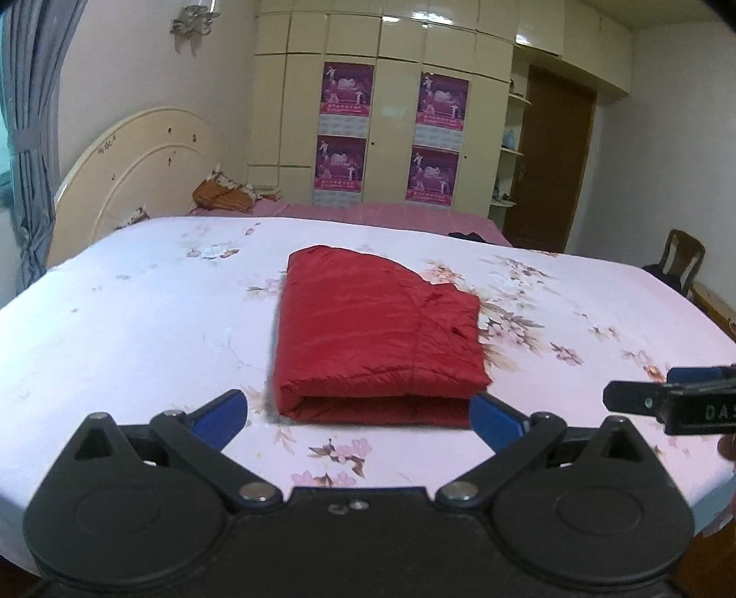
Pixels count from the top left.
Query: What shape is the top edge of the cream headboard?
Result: A curved arch
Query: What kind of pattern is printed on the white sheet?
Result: Flowers with leaves
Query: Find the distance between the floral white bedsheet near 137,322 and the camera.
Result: The floral white bedsheet near 137,322 has a depth from the camera of 0.43 meters.
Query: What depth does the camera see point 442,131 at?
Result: The distance between the camera and point 442,131 comes out to 2.43 meters.
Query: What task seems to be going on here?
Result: A red padded garment is being folded on a bed.
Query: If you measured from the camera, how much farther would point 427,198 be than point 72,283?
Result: Depth-wise, point 427,198 exceeds point 72,283 by 2.24 meters.
